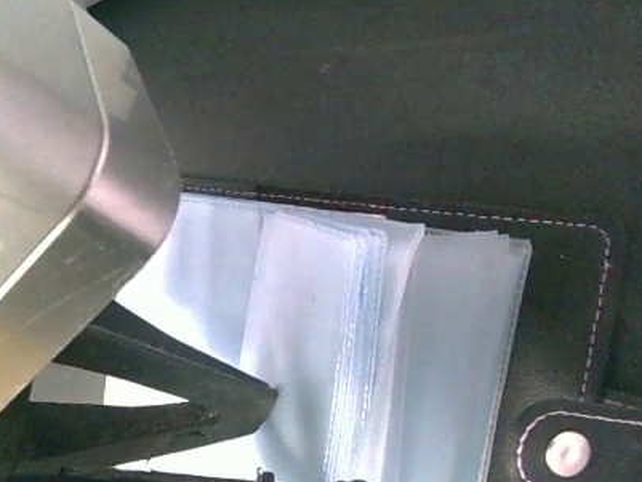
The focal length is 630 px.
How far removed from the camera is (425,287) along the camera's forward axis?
0.535 feet

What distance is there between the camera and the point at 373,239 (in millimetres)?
156

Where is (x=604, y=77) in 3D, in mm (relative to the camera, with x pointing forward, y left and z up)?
(154, -66, 38)

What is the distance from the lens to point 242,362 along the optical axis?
0.176 m

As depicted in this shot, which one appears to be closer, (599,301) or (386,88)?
(599,301)

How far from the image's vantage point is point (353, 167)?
18.1 cm

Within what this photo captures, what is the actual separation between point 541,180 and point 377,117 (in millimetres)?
47

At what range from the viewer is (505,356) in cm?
16.2

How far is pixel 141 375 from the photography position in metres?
0.134

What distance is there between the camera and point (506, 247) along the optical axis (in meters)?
0.161

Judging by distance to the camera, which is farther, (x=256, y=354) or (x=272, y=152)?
(x=272, y=152)

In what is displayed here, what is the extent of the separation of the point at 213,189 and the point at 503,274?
94 millimetres

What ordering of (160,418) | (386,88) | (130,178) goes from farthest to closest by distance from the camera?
(386,88) → (160,418) → (130,178)

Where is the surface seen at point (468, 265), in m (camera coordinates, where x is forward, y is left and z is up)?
(0.162, -0.037, -0.006)

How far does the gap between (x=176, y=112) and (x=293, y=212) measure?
0.196 feet

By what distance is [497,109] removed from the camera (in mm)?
164

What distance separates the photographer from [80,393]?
0.758 feet

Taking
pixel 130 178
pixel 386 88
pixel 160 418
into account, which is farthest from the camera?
pixel 386 88

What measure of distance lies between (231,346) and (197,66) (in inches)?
3.55

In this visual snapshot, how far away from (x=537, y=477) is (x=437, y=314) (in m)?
0.048

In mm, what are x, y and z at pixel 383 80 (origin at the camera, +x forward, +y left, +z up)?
(177, -17, 43)

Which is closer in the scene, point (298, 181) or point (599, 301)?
point (599, 301)
